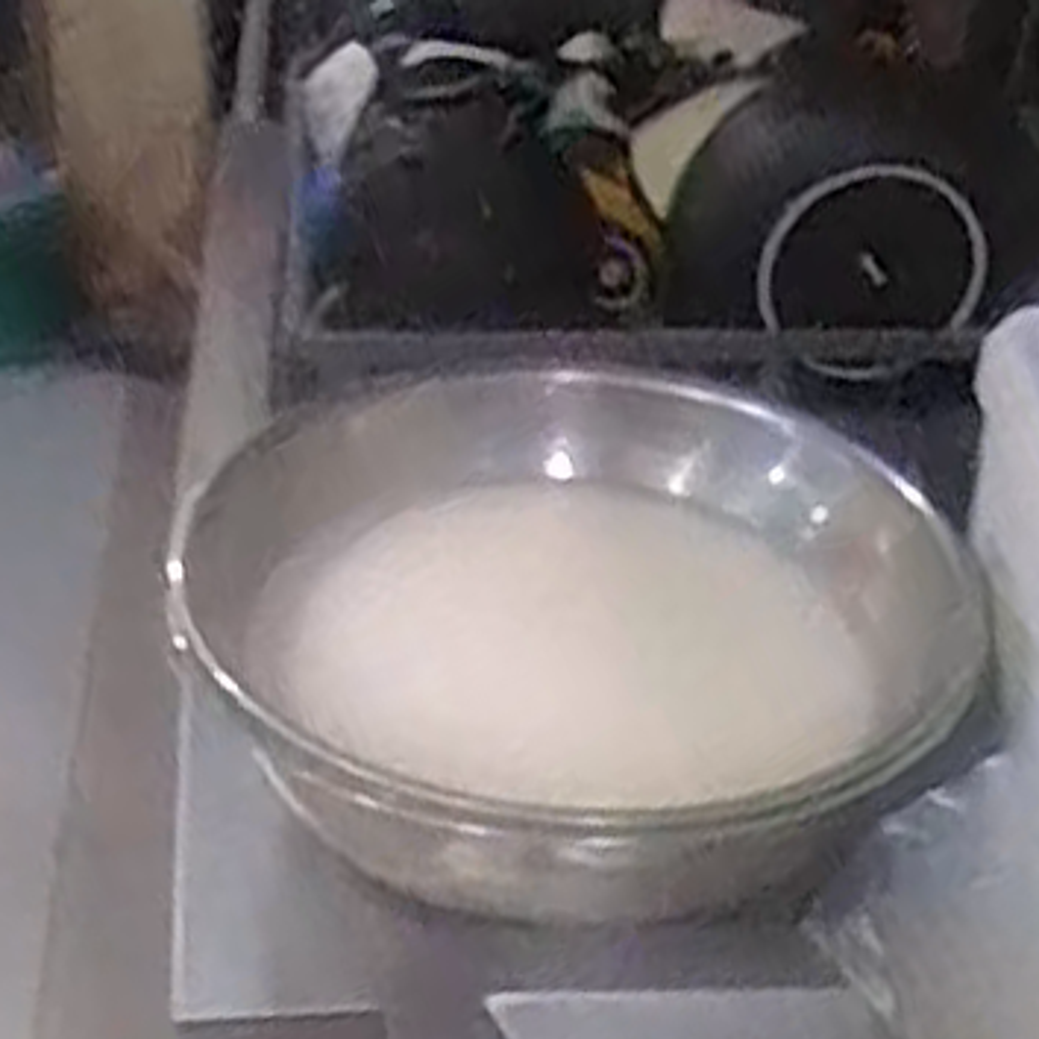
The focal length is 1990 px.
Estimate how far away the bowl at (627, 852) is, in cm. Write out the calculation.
Edges: (172, 647), (993, 647)
Physical size ≈ 41.2 cm
Size in the image = 993 - 172 = 821 px
Depth = focal length · physical size / size in the image = 1990 · 41.2 / 821 = 99.9 cm
